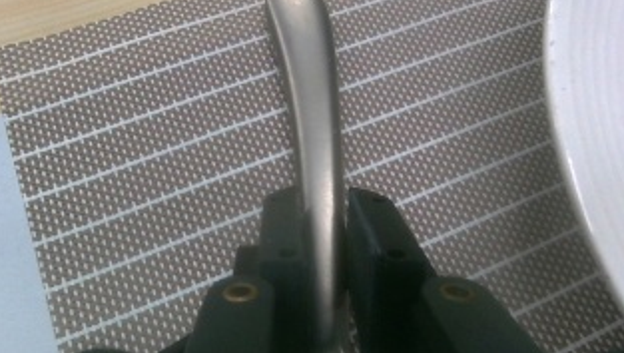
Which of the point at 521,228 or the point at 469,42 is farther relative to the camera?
the point at 469,42

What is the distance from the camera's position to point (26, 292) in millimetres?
101

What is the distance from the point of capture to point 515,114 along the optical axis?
135 millimetres

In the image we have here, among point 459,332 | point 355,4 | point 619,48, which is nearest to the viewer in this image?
point 459,332

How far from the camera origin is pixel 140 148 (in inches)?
4.61

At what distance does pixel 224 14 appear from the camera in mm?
135

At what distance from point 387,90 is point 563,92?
0.159 feet

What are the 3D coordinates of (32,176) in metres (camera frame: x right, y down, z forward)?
(-0.075, 0.000, 0.111)

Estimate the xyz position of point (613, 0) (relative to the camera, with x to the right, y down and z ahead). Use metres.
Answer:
(0.074, -0.043, 0.113)

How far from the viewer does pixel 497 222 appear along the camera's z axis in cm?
12.2

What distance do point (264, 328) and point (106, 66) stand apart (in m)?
0.099

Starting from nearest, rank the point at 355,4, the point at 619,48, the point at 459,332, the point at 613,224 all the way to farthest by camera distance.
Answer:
the point at 459,332
the point at 613,224
the point at 619,48
the point at 355,4

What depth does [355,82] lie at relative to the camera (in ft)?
0.430

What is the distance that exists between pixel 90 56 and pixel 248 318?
10.1 cm

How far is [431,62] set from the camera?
0.454 feet

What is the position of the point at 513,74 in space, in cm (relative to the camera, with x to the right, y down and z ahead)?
(6.2, -3.2, 14.1)

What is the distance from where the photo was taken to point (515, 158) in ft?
0.427

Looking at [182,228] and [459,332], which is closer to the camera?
[459,332]

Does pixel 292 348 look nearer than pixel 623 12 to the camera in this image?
Yes

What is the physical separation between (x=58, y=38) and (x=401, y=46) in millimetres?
105

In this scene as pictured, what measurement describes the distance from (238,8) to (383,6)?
1.84 inches

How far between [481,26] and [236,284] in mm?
120

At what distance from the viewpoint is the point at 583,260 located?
4.77 inches
